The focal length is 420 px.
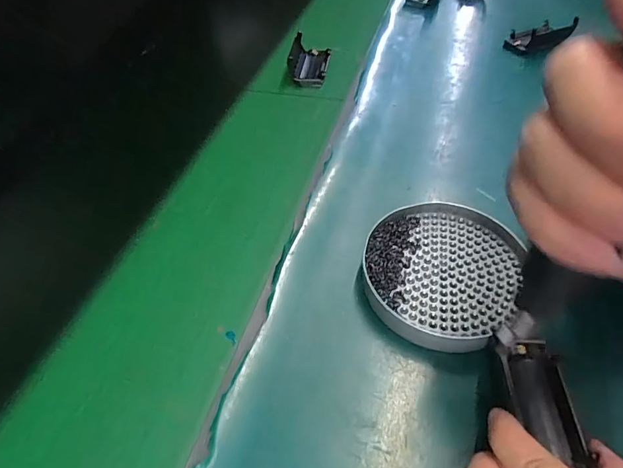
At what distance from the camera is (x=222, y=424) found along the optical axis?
0.783ft

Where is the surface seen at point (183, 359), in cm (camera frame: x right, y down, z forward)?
(-8.6, 8.5, 28.4)

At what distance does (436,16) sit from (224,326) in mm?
521

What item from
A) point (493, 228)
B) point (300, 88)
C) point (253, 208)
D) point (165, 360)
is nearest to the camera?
point (165, 360)

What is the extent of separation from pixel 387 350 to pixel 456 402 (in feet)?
0.165

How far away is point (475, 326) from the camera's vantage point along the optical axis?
0.267 m

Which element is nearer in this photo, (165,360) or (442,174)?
(165,360)

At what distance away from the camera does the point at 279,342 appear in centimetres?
27.5

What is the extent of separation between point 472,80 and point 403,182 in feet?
0.646

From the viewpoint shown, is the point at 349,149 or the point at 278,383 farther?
the point at 349,149

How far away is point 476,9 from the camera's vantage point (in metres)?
0.596

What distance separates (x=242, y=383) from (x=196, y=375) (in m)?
0.039

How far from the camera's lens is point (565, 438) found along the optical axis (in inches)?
8.88

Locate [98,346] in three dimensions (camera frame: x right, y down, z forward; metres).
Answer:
(-0.152, 0.080, 0.300)

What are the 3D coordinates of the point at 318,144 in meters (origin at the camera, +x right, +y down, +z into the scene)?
(0.007, -0.088, 0.410)

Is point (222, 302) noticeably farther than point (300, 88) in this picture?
No

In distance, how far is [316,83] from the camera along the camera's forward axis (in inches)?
19.31

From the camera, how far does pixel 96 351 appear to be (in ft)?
0.974

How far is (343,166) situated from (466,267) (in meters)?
0.144

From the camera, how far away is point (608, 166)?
140 millimetres

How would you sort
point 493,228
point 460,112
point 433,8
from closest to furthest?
point 493,228 → point 460,112 → point 433,8

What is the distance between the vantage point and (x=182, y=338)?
0.292 metres

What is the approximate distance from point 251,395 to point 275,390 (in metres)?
0.015
